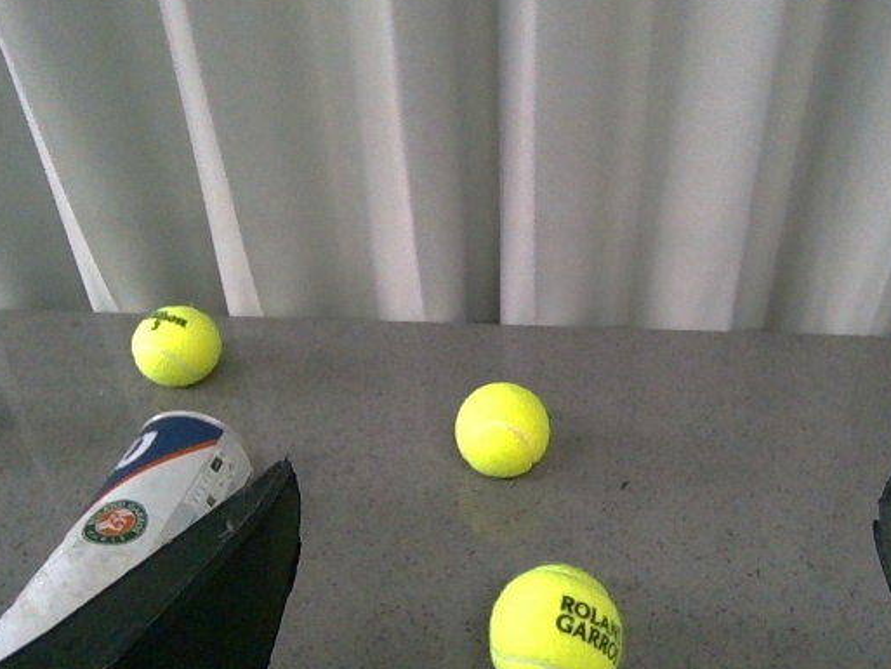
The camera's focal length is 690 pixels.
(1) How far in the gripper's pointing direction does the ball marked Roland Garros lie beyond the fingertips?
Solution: 13.8 centimetres
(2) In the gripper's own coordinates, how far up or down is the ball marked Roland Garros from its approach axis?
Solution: 22.5 centimetres down
